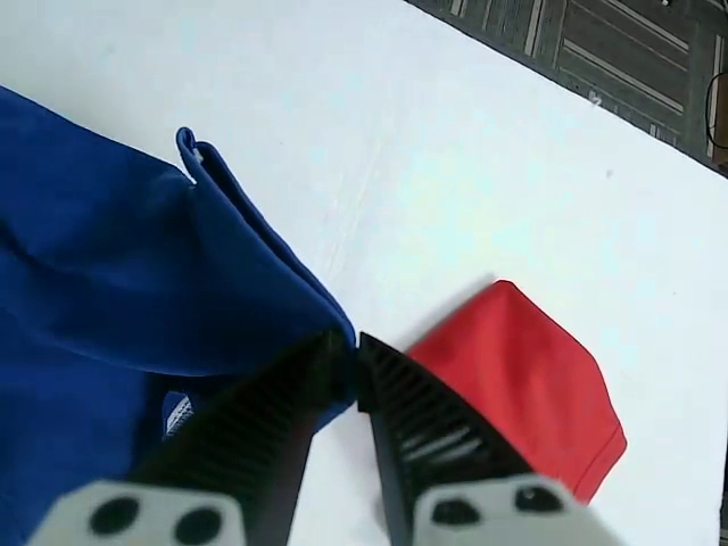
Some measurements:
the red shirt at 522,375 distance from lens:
34 cm
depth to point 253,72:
35 cm
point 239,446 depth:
9 cm
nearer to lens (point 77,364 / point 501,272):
point 77,364
